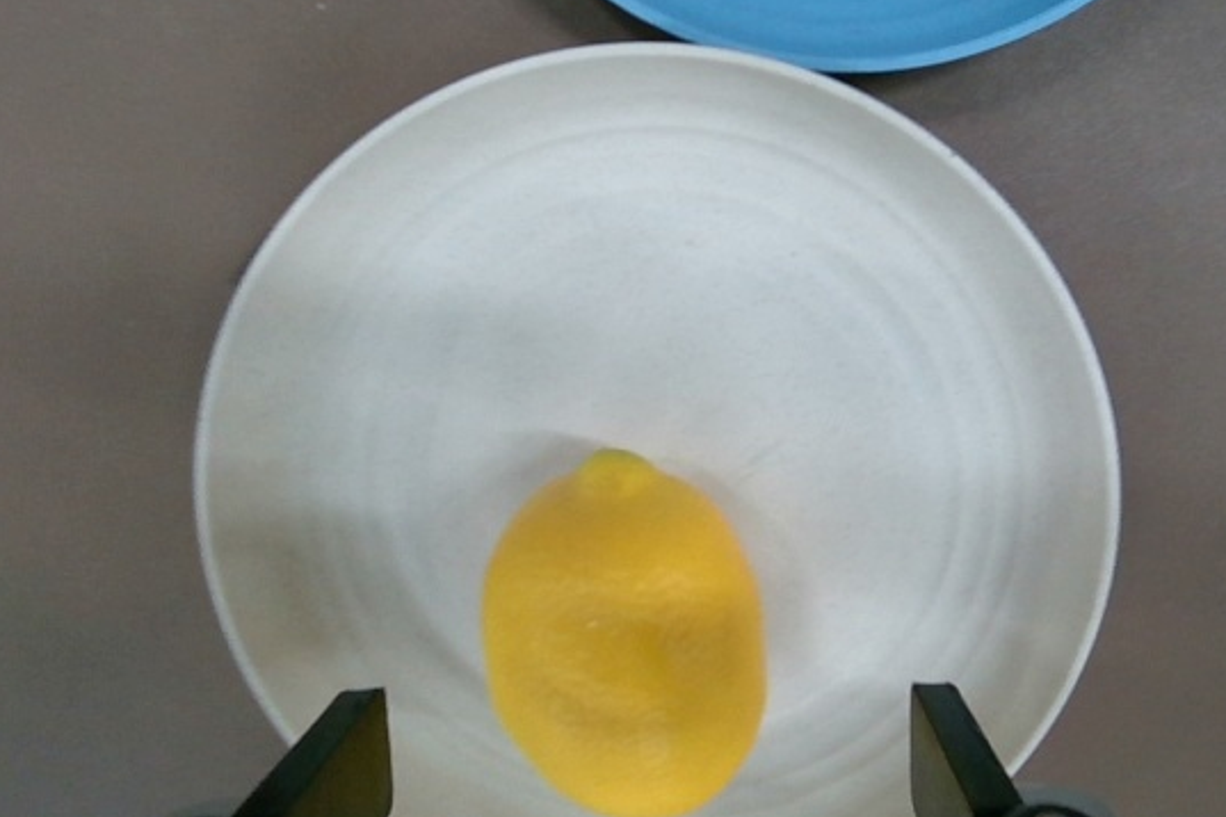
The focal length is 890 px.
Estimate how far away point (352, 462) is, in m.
0.238
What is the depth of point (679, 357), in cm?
23.3
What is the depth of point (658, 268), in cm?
22.8
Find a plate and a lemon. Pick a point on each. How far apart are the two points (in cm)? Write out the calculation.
Plate: pixel (690, 256), depth ≈ 22.7 cm
Lemon: pixel (619, 605), depth ≈ 19.1 cm
Difference in the image plane ≈ 8.2 cm
Depth difference = 22.7 − 19.1 = 3.6 cm
Total distance = √(difference in the image plane² + depth difference²) = √(8.2² + 3.6²) = 9.0 cm
